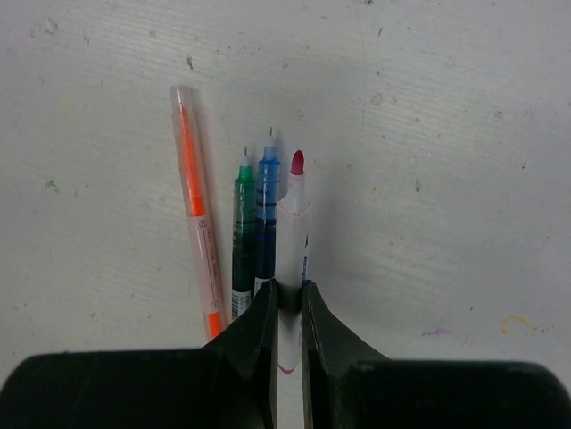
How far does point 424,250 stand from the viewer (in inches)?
6.14

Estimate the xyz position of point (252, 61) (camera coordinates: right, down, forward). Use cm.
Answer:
(-1.6, -6.3, 13.9)

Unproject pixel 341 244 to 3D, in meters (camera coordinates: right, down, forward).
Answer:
(0.022, 0.011, 0.159)

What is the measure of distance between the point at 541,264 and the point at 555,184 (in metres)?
0.036

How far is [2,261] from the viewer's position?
7.03 inches

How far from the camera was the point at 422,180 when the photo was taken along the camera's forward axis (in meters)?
0.147

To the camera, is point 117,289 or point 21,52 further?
point 117,289

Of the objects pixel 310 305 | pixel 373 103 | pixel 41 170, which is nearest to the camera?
pixel 310 305

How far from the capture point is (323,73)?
0.138 metres

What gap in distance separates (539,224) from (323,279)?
0.314 feet

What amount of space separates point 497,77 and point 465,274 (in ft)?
0.272

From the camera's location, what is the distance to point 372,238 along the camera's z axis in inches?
6.16

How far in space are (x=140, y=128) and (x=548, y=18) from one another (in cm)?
16.4

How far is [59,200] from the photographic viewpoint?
0.165m

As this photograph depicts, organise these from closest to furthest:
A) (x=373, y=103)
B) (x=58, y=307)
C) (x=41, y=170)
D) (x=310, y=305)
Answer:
(x=310, y=305)
(x=373, y=103)
(x=41, y=170)
(x=58, y=307)

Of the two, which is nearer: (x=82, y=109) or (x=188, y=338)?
(x=82, y=109)

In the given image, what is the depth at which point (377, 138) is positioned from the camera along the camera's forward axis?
14.3 centimetres

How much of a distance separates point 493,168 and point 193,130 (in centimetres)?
12.5

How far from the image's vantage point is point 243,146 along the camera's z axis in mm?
149

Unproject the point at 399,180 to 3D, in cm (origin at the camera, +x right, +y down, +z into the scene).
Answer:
(4.5, -1.6, 14.8)

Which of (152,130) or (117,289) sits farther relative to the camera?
(117,289)

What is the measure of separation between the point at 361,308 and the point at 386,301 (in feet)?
0.040

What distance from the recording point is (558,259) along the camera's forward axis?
152mm
